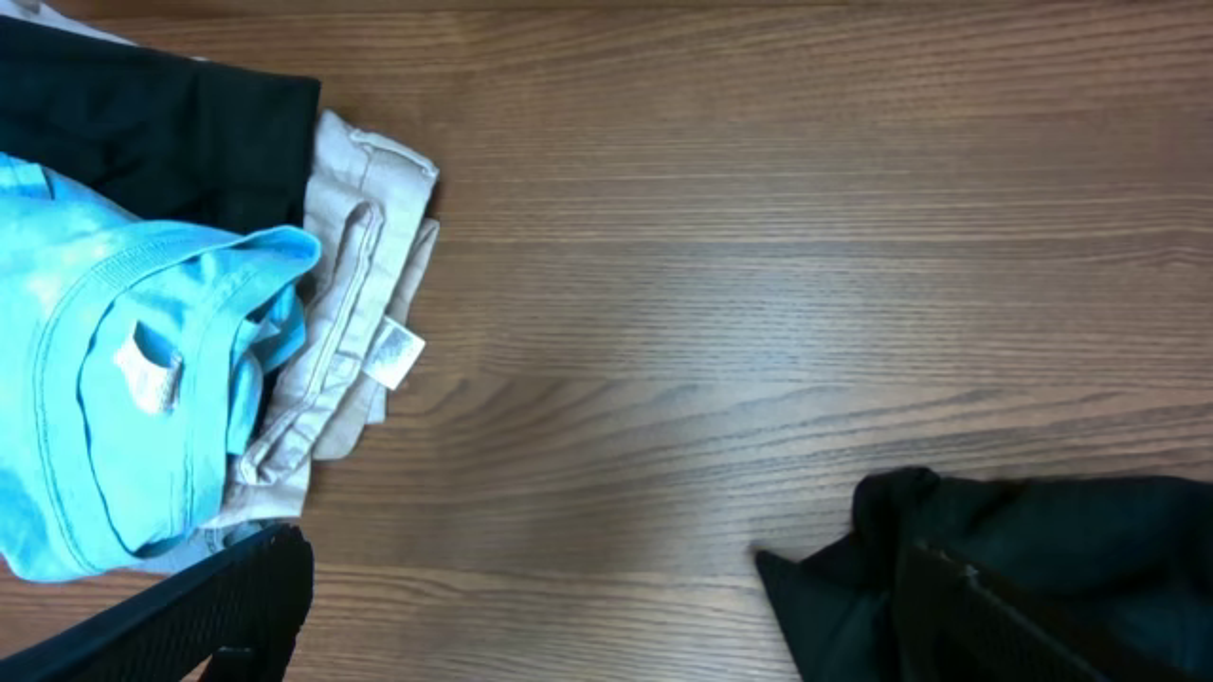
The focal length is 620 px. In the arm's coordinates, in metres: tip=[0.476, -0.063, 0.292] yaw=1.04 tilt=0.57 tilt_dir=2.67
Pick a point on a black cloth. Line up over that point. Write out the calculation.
Black cloth: at (179, 131)
Going straight down, the gripper lands at: (622, 450)
Offset right in the picture ≈ -0.234 m
Offset up in the picture ≈ 0.168 m
Picture right, in the arm's axes = (cos(yaw), sin(yaw)) = (cos(1.04), sin(1.04)) = (0.506, 0.862)
Picture up, in the arm's axes = (-sin(yaw), cos(yaw)) = (-0.862, 0.506)
Move = offset right × picture right + offset up × picture up = -0.234 × (0.506, 0.862) + 0.168 × (-0.862, 0.506) = (-0.263, -0.117) m
Target = tip + move = (0.476, -0.063) + (-0.263, -0.117) = (0.213, -0.180) m
Distance to move = √((-0.263)² + (-0.117)²) = 0.288 m
Lined up to begin with (within 0.02 m)? 0.288 ≥ 0.02, so no
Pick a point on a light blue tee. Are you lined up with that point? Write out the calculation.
Light blue tee: at (110, 466)
Going straight down, the gripper lands at: (622, 450)
Offset right in the picture ≈ -0.239 m
Offset up in the picture ≈ -0.005 m
Picture right, in the arm's axes = (cos(yaw), sin(yaw)) = (cos(1.04), sin(1.04)) = (0.506, 0.862)
Picture up, in the arm's axes = (-sin(yaw), cos(yaw)) = (-0.862, 0.506)
Move = offset right × picture right + offset up × picture up = -0.239 × (0.506, 0.862) + (-0.005) × (-0.862, 0.506) = (-0.117, -0.209) m
Target = tip + move = (0.476, -0.063) + (-0.117, -0.209) = (0.359, -0.272) m
Distance to move = √((-0.117)² + (-0.209)²) = 0.240 m
Lined up (within 0.02 m)? 0.240 ≥ 0.02, so no
